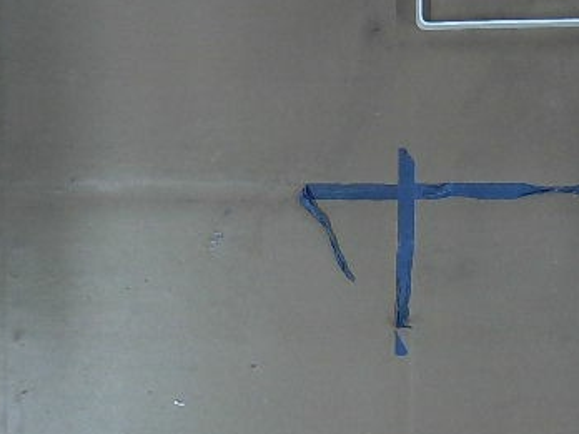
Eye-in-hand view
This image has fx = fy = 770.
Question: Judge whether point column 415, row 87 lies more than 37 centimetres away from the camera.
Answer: yes

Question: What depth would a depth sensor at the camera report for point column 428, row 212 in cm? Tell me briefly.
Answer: Somewhere near 47.7 centimetres.

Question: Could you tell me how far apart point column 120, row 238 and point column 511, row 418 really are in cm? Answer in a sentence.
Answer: That's roughly 26.8 centimetres.

